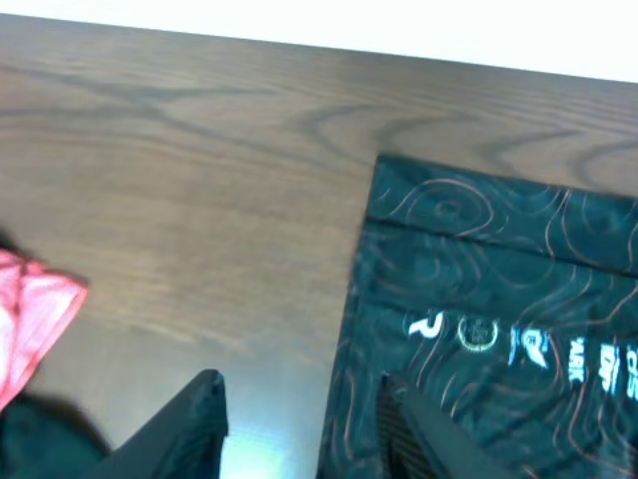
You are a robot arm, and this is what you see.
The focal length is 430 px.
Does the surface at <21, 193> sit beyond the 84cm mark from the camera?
No
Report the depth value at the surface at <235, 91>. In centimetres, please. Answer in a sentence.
The camera is 49.9cm from the surface at <235, 91>.
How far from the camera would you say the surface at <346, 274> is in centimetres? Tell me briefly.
Looks like 45.0cm.
